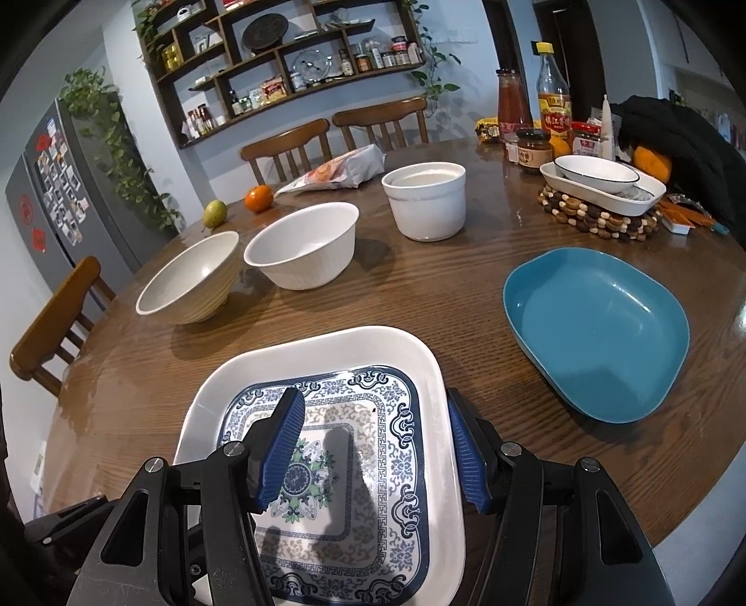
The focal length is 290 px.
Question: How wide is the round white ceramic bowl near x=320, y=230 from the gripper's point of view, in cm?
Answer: 8.4 cm

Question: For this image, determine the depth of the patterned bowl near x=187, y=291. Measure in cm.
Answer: 20.6 cm

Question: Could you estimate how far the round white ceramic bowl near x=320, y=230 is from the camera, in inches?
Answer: 11.6 in

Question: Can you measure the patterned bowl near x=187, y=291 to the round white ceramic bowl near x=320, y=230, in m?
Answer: 0.151 m

